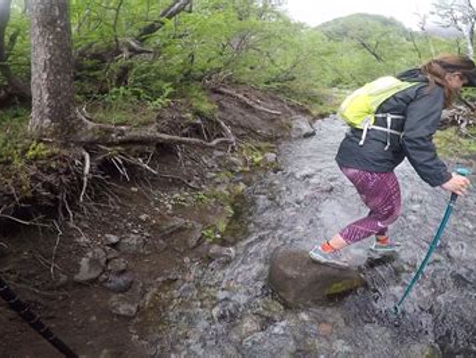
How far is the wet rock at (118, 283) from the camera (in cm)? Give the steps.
Opposite edges: (104, 284), (133, 280)
Real size: about 29.5 cm
Size in pixels = sqrt((133 - 104)^2 + (284 - 280)^2) = 29 px
Focal length: about 400 px
Distance from the camera = focal length * real size / size in pixels = 400 * 29.5 / 29 = 406.9 cm
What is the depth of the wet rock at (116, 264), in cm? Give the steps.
Opposite edges: (107, 265), (128, 265)
Real size: about 21.9 cm
Size in pixels = 128 - 107 = 21 px
Distance from the camera = focal length * real size / size in pixels = 400 * 21.9 / 21 = 417.1 cm
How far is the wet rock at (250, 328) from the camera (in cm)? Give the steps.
Opposite edges: (233, 336), (263, 320)
Real size: about 32.2 cm
Size in pixels = sqrt((263 - 233)^2 + (336 - 320)^2) = 34 px
Distance from the camera = focal length * real size / size in pixels = 400 * 32.2 / 34 = 378.8 cm
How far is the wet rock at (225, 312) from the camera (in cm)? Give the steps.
Opposite edges: (211, 310), (239, 310)
Real size: about 26.9 cm
Size in pixels = 239 - 211 = 28 px
Distance from the camera = focal length * real size / size in pixels = 400 * 26.9 / 28 = 384.3 cm
